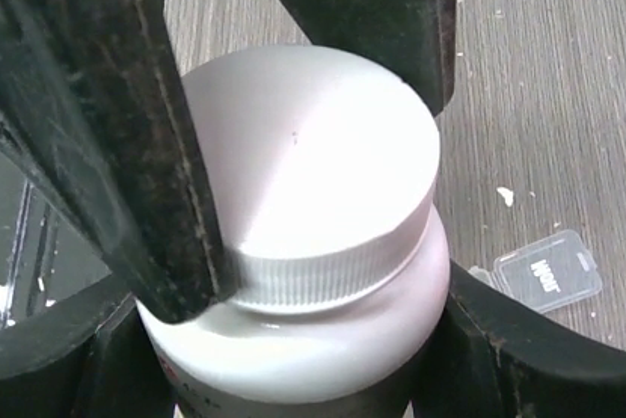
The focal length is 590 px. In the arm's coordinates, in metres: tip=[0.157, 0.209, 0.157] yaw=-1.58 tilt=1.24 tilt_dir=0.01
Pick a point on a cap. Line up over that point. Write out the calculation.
Cap: at (322, 151)
Spot straight below the gripper: (293, 245)
Error right in the picture ≈ 0.009 m
Error up in the picture ≈ -0.007 m, after correcting for the viewing angle (in raw pixels, the point is above the landing spot)
Picture right, in the arm's axes = (cos(yaw), sin(yaw)) = (cos(-1.58), sin(-1.58)) = (-0.009, -1.000)
Picture up, in the arm's axes = (-sin(yaw), cos(yaw)) = (1.000, -0.009)
Move = error right · picture right + error up · picture up = 0.009 · (-0.009, -1.000) + (-0.007) · (1.000, -0.009) = (-0.007, -0.009) m
Target = tip + move = (0.157, 0.209) + (-0.007, -0.009) = (0.150, 0.200) m
Length of the move = √((-0.007)² + (-0.009)²) = 0.011 m
Lined up to begin with (within 0.02 m)? 0.011 < 0.02, so yes
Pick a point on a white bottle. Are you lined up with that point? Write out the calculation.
White bottle: at (291, 374)
Spot straight below the gripper: (293, 245)
Error right in the picture ≈ 0.004 m
Error up in the picture ≈ -0.033 m
Picture right, in the arm's axes = (cos(yaw), sin(yaw)) = (cos(-1.58), sin(-1.58)) = (-0.009, -1.000)
Picture up, in the arm's axes = (-sin(yaw), cos(yaw)) = (1.000, -0.009)
Move = error right · picture right + error up · picture up = 0.004 · (-0.009, -1.000) + (-0.033) · (1.000, -0.009) = (-0.033, -0.004) m
Target = tip + move = (0.157, 0.209) + (-0.033, -0.004) = (0.124, 0.205) m
Length of the move = √((-0.033)² + (-0.004)²) = 0.033 m
Lined up (within 0.02 m)? 0.033 ≥ 0.02, so no
